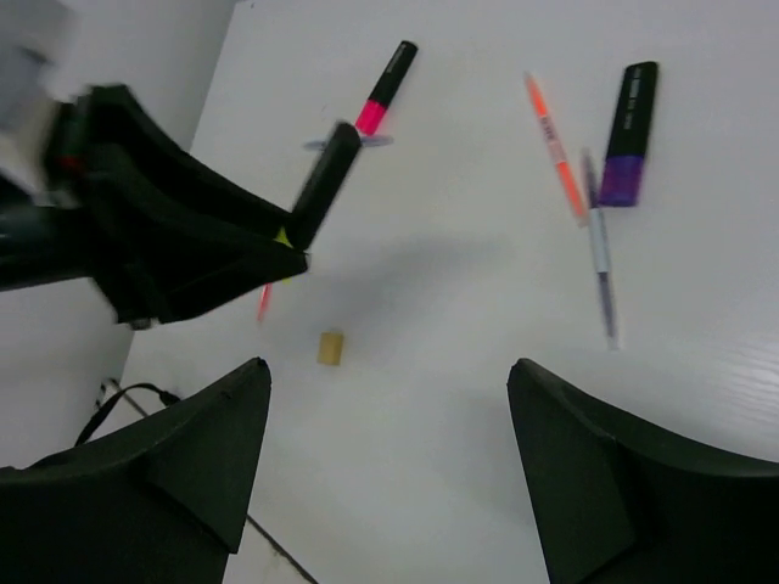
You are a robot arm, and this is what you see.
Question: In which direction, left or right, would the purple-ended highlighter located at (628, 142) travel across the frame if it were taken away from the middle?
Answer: right

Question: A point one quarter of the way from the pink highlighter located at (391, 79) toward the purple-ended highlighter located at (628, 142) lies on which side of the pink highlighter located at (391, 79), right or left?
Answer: right

